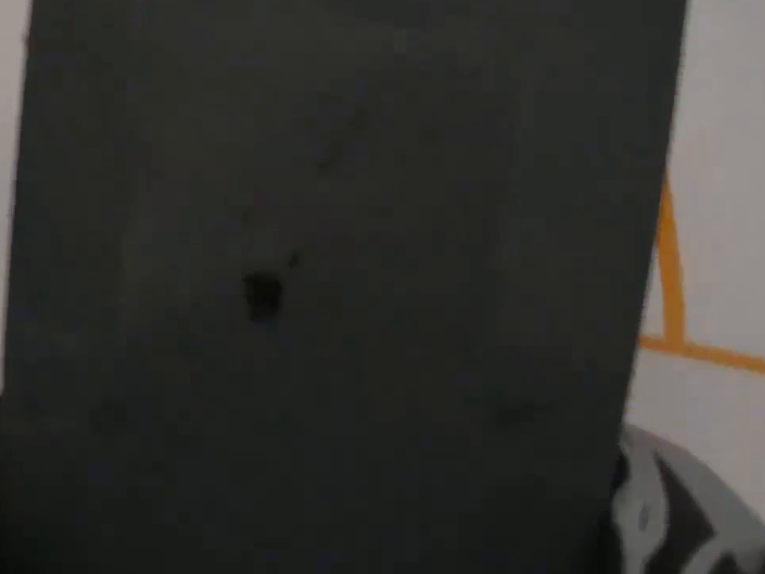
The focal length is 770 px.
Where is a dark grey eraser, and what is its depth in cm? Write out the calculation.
Position in the image: (346, 229)
Opposite edges: (12, 224), (644, 298)
Apparent size = √((644 − 12)² + (298 − 224)²) = 636 px
Real size ≈ 7.1 cm
Distance from the camera = focal length × real size / apparent size = 770 × 7.1 / 636 = 8.6 cm
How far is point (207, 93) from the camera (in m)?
0.08
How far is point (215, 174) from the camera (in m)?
0.08
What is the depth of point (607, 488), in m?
0.08
